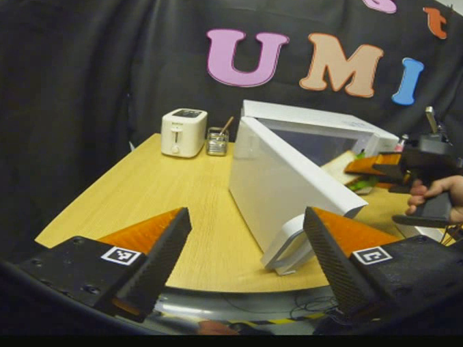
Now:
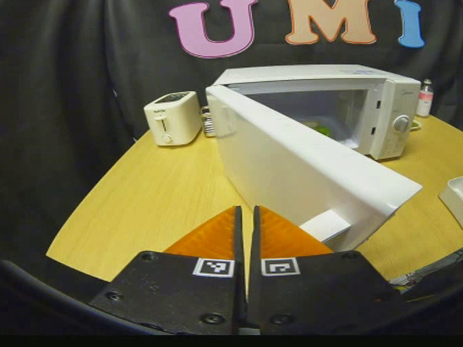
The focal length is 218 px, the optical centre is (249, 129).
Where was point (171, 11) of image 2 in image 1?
[209, 32]
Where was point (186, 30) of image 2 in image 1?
[217, 53]
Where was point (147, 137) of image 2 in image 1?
[151, 143]
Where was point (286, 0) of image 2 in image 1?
[312, 46]
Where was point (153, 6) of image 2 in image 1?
[194, 21]
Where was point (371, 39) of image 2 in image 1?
[370, 93]
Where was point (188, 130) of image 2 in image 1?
[196, 146]
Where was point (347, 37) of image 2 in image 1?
[350, 89]
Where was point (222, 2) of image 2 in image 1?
[258, 36]
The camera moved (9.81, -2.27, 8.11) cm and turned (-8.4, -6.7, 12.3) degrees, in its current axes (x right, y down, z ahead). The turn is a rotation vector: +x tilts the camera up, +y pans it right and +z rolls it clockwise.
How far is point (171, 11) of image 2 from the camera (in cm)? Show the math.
Match in image 1: (209, 32)
Lens distortion: too large to triangulate
Estimated depth ≈ 61.2 cm
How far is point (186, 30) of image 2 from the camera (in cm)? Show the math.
Match in image 1: (217, 53)
Lens distortion: too large to triangulate
Estimated depth ≈ 65.2 cm
